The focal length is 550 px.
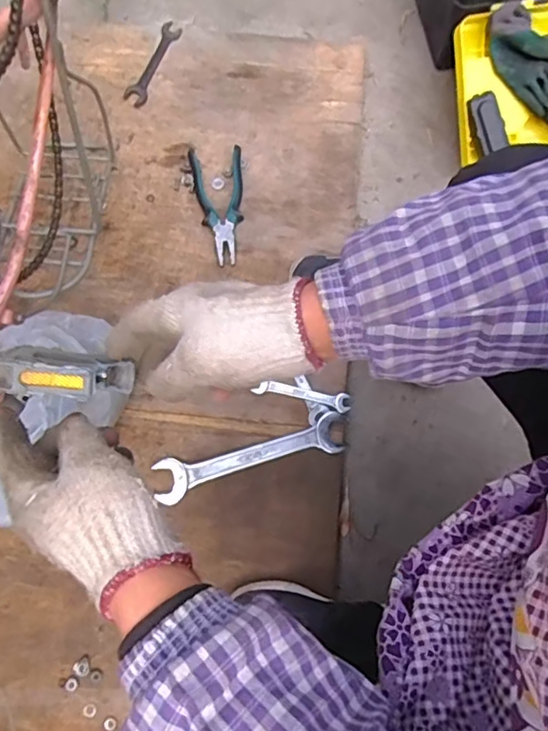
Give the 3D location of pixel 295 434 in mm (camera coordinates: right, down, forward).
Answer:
(30, 99, 788)

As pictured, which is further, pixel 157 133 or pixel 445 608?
pixel 157 133

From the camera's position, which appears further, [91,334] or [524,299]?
[91,334]

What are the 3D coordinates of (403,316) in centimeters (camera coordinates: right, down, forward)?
(7.2, -2.7, 30.9)

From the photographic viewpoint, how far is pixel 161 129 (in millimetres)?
898

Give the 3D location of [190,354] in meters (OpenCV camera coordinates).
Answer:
(-0.052, -0.007, 0.347)

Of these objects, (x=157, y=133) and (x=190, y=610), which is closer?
(x=190, y=610)

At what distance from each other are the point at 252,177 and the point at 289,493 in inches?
19.47

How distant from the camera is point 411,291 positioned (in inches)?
12.04

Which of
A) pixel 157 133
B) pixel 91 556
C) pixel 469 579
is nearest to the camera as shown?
pixel 91 556

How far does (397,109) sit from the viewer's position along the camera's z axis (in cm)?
93.6

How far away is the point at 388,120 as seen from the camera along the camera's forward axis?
0.930m

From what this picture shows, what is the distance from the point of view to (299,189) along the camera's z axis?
882mm

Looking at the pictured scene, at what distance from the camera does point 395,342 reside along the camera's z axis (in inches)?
12.56

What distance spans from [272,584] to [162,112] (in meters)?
0.746

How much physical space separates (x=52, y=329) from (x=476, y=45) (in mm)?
754

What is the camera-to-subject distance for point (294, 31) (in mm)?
967

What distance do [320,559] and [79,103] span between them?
2.605 ft

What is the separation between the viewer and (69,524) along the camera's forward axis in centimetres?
32.1

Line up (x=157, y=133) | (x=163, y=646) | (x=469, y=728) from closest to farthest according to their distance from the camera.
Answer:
1. (x=163, y=646)
2. (x=469, y=728)
3. (x=157, y=133)

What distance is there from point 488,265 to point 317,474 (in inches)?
21.23

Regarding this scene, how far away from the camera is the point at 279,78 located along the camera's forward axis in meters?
0.921

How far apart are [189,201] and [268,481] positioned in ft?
1.462
